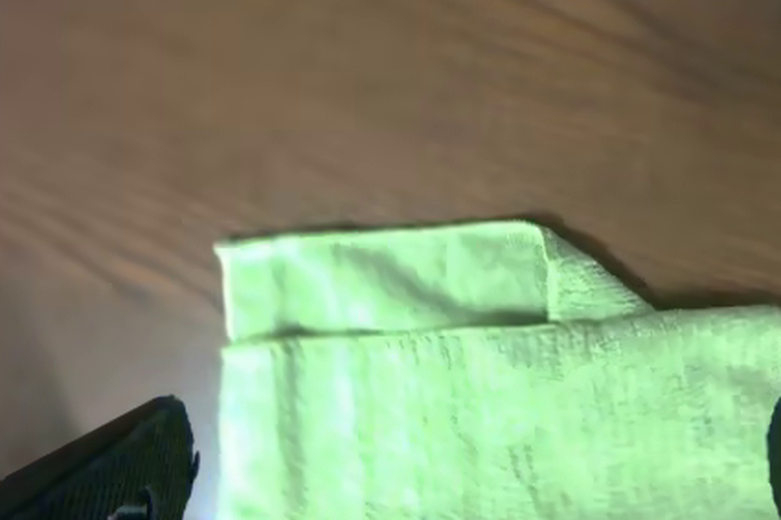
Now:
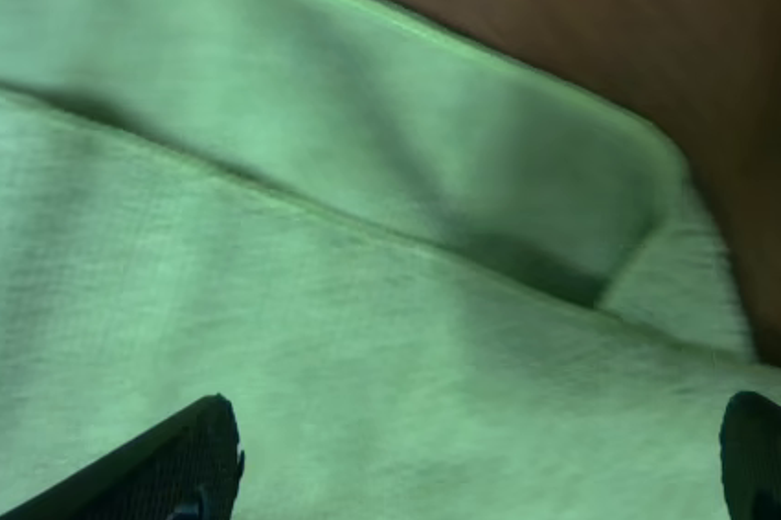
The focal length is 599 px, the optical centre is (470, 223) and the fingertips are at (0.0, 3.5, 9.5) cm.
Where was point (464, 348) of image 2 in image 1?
[490, 371]
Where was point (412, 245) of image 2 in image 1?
[439, 331]
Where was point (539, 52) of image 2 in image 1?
[460, 215]
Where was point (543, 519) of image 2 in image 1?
[586, 454]
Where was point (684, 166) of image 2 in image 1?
[550, 231]
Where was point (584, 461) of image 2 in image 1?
[582, 408]
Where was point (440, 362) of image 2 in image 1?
[483, 384]
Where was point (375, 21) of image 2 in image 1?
[383, 239]
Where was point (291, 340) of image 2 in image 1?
[409, 403]
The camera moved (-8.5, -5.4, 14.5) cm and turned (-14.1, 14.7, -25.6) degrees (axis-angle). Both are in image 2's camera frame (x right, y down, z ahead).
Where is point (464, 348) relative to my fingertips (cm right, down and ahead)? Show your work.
Same point in image 1: (490, 371)
Lens distortion: small
Without the rotation = (490, 371) rotated by (14.1, -14.7, 25.6) degrees = (306, 187)
Shift in y = 187 - 348 = -161 px
Pixels from centre = 187 - 223 = -36 px
Depth = (focal length * move down - pixels from centre * move ahead) / shift = (599 * (-5.4) - (-36) * 14.5) / (-161) = (-3234.6 - (-522)) / (-161) = -2712.6 / (-161) = 16.8 cm
Right of the camera = (x - centre x) * depth / focal length = (464 - 470) * 16.8 / 599 = -0.2 cm
Down from the camera = (y - centre y) * depth / focal length = (348 - 223) * 16.8 / 599 = 3.5 cm
From the fingertips = (right, down, depth) - fingertips = (-0.2, 3.5, 16.8) - (0.0, 3.5, 9.5) = (-0.2, 0.0, 7.3) cm
Between the fingers? no
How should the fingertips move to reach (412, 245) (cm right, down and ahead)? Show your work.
Same point in image 1: (439, 331)
Lens distortion: small
Without the rotation = (439, 331) rotated by (14.1, -14.7, 25.6) degrees = (272, 128)
Shift in x = 272 - 412 = -140 px
Pixels from centre = 272 - 470 = -198 px
Depth = (focal length * move right - pixels from centre * move ahead) / shift = (599 * (-8.5) - (-198) * 14.5) / (-140) = (-5091.5 - (-2871)) / (-140) = -2220.5 / (-140) = 15.9 cm
Right of the camera = (x - centre x) * depth / focal length = (412 - 470) * 15.9 / 599 = -1.5 cm
Down from the camera = (y - centre y) * depth / focal length = (245 - 223) * 15.9 / 599 = 0.6 cm
From the fingertips = (right, down, depth) - fingertips = (-1.5, 0.6, 15.9) - (0.0, 3.5, 9.5) = (-1.5, -2.9, 6.4) cm
Between the fingers? no
